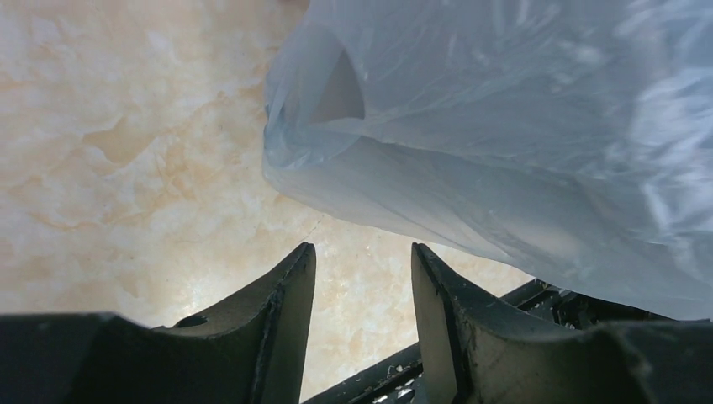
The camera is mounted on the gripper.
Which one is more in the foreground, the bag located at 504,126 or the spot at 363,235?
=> It's the bag located at 504,126.
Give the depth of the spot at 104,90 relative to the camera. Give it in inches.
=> Its depth is about 9.8 in.
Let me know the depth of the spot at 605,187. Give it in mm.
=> It's 84 mm away.
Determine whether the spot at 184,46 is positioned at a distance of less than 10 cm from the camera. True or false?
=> false
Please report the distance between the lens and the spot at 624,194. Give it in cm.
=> Close to 8.3 cm.
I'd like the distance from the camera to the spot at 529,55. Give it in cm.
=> That's 7.9 cm.
